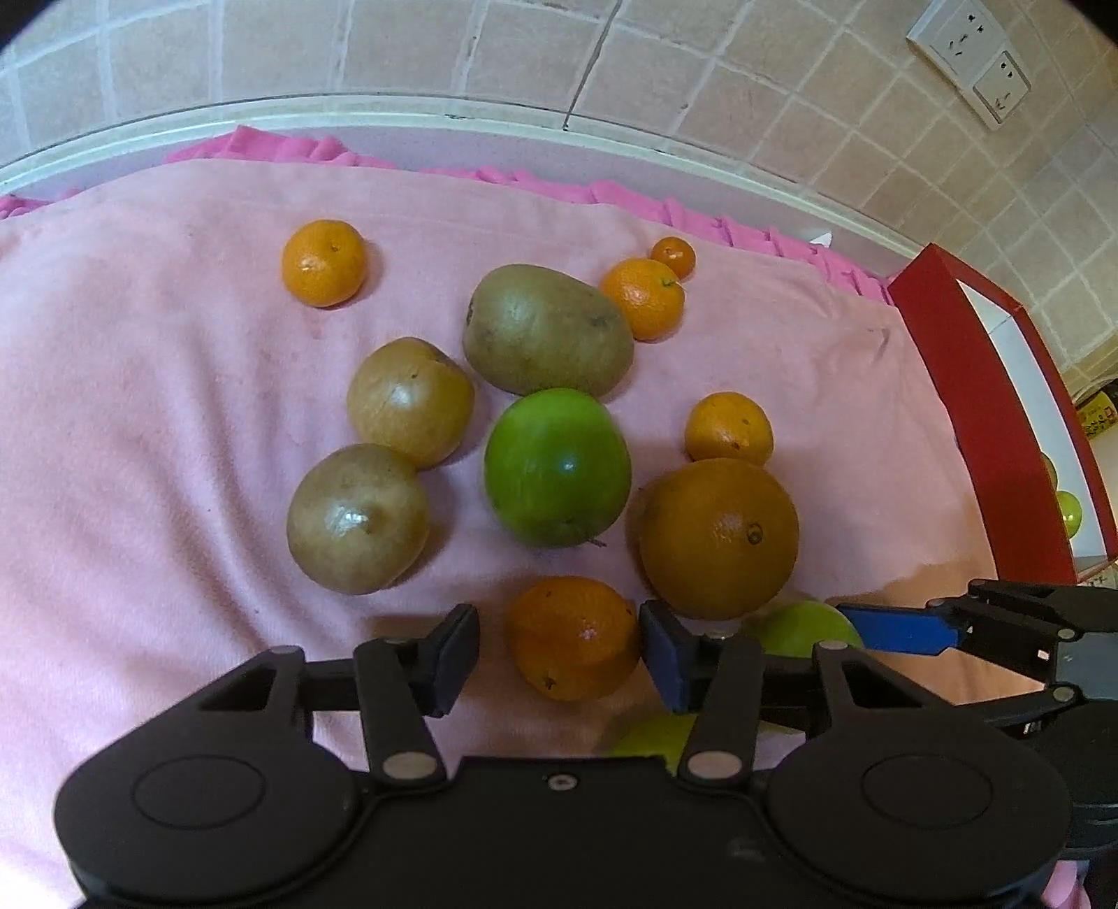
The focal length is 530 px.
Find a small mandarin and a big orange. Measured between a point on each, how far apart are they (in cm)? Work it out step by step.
Small mandarin: at (574, 637), depth ≈ 14.3 cm
Big orange: at (720, 535), depth ≈ 16.2 cm
Difference in the image plane ≈ 5.4 cm
Depth difference = 16.2 - 14.3 = 1.9 cm
Total distance = √(difference in the image plane² + depth difference²) = √(5.4² + 1.9²) = 5.7 cm
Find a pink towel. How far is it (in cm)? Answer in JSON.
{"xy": [140, 419], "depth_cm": 13.9}
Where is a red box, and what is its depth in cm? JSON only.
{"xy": [979, 391], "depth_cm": 30.5}
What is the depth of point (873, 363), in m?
0.31
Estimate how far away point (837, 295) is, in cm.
32.9
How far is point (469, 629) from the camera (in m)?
0.13
